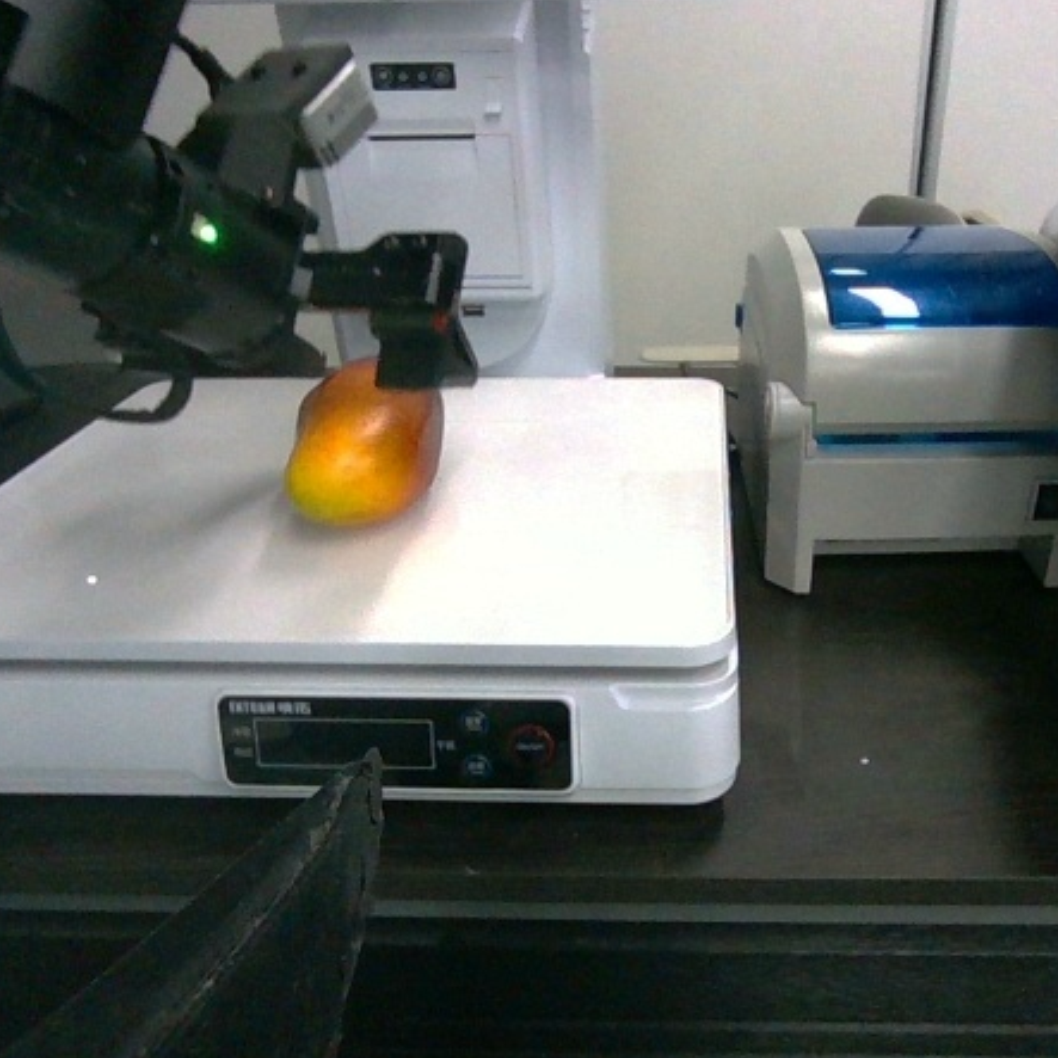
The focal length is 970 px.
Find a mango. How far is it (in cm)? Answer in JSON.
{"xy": [361, 464], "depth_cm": 39.7}
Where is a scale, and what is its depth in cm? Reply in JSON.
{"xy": [127, 626], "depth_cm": 35.9}
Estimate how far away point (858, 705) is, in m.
0.457
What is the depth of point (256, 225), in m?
0.312
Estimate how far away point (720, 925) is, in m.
0.378
